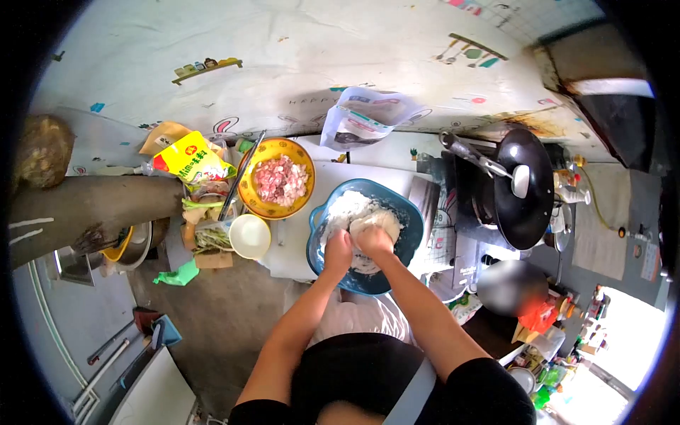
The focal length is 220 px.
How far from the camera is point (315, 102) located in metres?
0.35

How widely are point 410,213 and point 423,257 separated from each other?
0.599 feet

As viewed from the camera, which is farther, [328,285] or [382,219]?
[382,219]

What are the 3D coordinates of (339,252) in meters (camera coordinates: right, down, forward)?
(-0.007, 0.060, 0.460)

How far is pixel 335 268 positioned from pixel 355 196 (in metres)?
0.21

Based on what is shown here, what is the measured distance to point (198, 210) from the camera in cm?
43.4

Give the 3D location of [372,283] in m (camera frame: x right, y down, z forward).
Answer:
(0.076, 0.154, 0.557)

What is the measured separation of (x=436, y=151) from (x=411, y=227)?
0.26 meters

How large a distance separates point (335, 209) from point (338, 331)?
29.8cm

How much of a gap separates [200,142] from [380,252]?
436 millimetres

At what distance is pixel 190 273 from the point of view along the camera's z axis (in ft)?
3.33

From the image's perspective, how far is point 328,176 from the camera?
1.810 ft

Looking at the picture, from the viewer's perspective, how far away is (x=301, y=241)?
22.89 inches

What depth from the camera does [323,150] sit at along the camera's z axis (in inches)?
21.64

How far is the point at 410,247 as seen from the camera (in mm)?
536

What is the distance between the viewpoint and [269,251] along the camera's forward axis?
567 mm

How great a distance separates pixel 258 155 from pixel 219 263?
74.4 centimetres

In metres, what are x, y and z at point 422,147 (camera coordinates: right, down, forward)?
(0.232, -0.227, 0.583)

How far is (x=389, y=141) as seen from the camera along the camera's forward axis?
57.4 cm

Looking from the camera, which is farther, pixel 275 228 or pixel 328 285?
pixel 275 228
